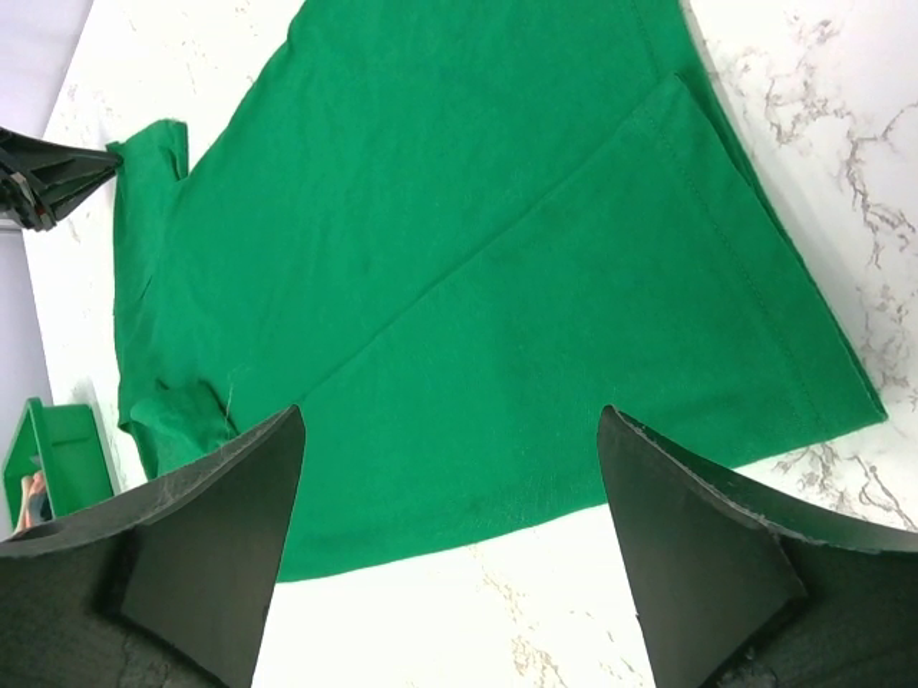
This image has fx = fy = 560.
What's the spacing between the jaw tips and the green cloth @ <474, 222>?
13.8 cm.
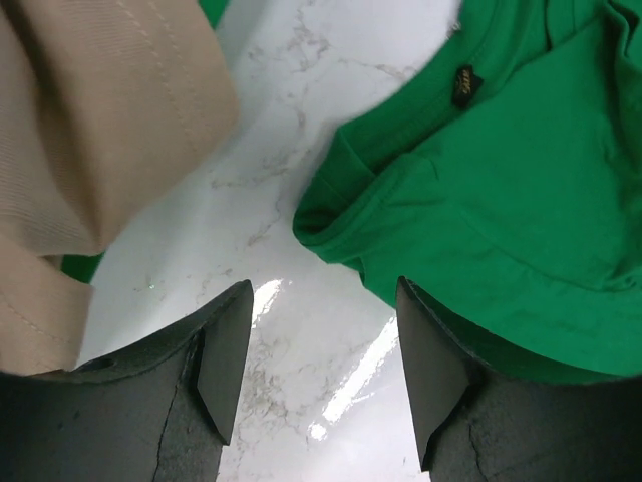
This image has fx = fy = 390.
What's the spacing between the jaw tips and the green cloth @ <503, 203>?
13.0 cm.
